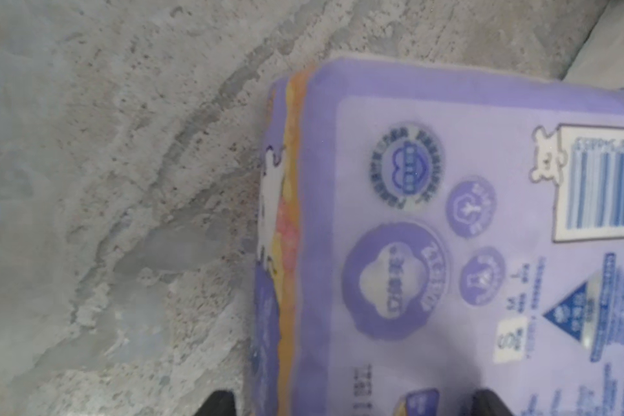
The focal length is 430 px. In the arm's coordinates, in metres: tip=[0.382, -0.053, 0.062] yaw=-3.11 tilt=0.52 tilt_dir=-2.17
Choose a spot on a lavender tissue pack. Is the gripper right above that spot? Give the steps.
Lavender tissue pack: at (464, 198)
Spot straight below the gripper: (355, 407)
Offset right in the image ≈ 0.017 m
Offset up in the image ≈ 0.043 m
Image right, in the arm's axes = (cos(yaw), sin(yaw)) = (cos(-3.11), sin(-3.11)) = (-1.000, -0.032)
Image up, in the arm's axes = (-sin(yaw), cos(yaw)) = (0.032, -1.000)
Move = offset right * image right + offset up * image up = 0.017 * (-1.000, -0.032) + 0.043 * (0.032, -1.000) = (-0.016, -0.044) m
New position = tip + move = (0.382, -0.053) + (-0.016, -0.044) = (0.366, -0.097) m
Distance to move = sqrt((-0.016)^2 + (-0.044)^2) = 0.047 m
Lined up (within 0.02 m)? 0.047 >= 0.02, so no
